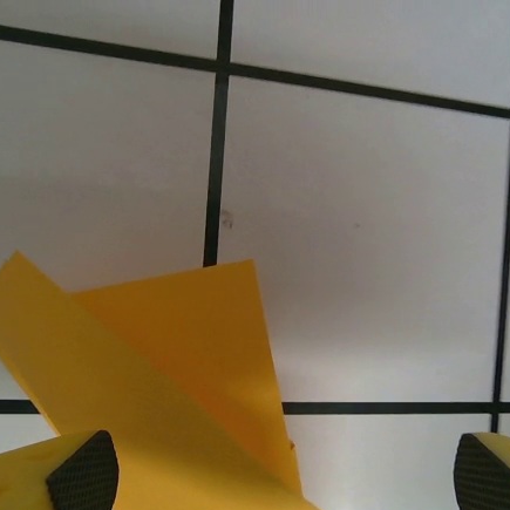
The thin orange-yellow paper sheet at (209, 489): lateral and vertical shift needed to align the TCP?
a) left by 1.9 cm, down by 2.6 cm
b) left by 1.9 cm, up by 2.6 cm
a
Give the along-axis distance from the fingertip plane to the thin orange-yellow paper sheet at (209, 489). Measure in cm.
1.2 cm.
